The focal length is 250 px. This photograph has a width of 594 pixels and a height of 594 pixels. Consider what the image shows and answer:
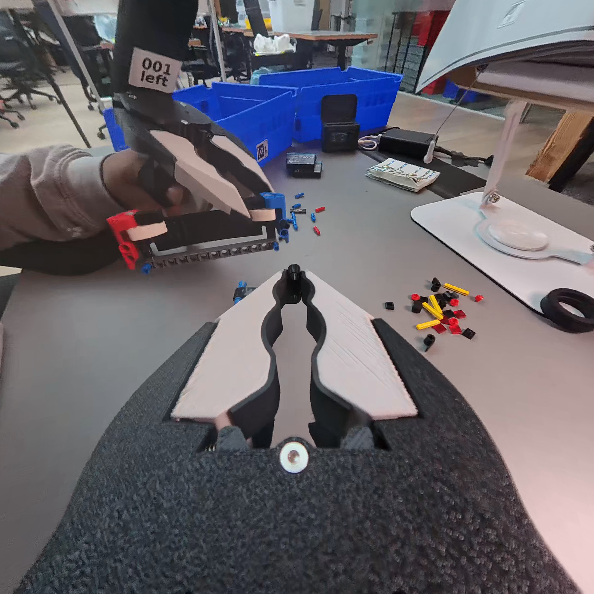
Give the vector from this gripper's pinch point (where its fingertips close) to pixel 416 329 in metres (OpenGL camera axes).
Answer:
(0.111, -0.045, -0.080)

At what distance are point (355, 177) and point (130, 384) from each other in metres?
0.456

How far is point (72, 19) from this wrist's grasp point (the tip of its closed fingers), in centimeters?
298.5

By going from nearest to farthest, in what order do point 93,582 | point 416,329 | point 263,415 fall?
point 93,582, point 263,415, point 416,329

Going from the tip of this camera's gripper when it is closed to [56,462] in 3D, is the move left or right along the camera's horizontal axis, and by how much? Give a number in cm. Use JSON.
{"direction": "left", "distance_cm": 15.9}

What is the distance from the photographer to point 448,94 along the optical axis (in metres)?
3.867

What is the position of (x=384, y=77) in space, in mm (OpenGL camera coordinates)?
(215, 543, -615)

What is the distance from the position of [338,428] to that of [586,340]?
0.287 meters

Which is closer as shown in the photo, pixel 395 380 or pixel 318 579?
pixel 318 579

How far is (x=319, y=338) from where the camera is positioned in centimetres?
10.0

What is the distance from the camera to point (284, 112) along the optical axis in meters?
0.478

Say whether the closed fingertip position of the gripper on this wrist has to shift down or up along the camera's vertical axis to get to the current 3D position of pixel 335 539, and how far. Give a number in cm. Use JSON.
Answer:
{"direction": "down", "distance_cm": 5.5}

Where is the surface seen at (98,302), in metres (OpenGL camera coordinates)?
(-0.206, -0.005, -0.260)

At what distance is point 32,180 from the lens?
0.840 ft

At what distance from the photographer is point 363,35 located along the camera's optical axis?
2.583 meters

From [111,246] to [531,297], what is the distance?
478mm

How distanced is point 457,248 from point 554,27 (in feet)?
0.608

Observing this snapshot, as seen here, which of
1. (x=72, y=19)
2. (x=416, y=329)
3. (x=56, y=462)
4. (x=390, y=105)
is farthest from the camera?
(x=72, y=19)

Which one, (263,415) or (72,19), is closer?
(263,415)

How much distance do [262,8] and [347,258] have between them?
5.212 metres

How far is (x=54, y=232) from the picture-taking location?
29.0cm

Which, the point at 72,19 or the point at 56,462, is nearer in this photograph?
the point at 56,462

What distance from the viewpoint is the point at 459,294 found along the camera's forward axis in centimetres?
26.1

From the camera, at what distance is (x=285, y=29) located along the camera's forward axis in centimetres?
333.8

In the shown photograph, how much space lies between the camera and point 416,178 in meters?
0.410

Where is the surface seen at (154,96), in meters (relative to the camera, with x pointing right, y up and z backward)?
(-0.125, 0.175, -0.219)

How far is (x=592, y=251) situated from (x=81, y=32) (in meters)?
3.156
